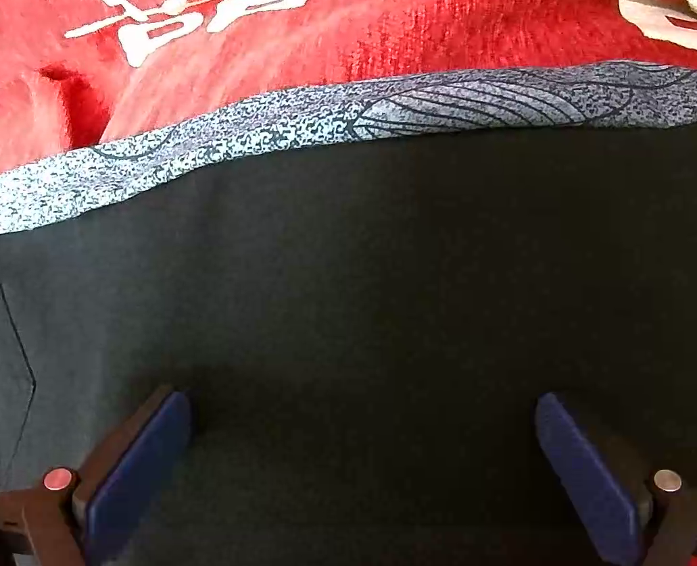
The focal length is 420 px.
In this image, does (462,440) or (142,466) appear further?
(462,440)

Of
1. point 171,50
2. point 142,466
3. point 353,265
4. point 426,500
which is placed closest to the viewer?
point 142,466

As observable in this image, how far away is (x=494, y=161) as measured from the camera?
129 millimetres

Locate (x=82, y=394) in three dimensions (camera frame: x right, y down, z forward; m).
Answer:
(-0.099, 0.042, 0.128)

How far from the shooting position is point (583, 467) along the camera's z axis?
0.249 feet

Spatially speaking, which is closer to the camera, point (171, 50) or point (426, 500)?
point (426, 500)

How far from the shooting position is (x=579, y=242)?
0.12 m

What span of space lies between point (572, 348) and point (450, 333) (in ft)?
0.12

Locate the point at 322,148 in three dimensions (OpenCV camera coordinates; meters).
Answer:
(-0.009, -0.046, 0.139)

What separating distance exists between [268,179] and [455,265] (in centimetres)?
6.9

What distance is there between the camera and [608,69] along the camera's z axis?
0.415 feet

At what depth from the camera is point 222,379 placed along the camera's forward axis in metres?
0.12

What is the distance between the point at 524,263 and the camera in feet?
0.39

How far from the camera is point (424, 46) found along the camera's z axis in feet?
0.52

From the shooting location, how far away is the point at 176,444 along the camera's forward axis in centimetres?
10.1

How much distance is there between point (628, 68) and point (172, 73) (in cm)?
23.4

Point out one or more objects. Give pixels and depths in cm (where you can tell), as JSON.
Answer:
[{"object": "pants", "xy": [390, 296], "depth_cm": 12.1}, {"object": "patterned blue-grey band", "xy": [356, 121]}]

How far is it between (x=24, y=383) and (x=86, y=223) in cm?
7.6
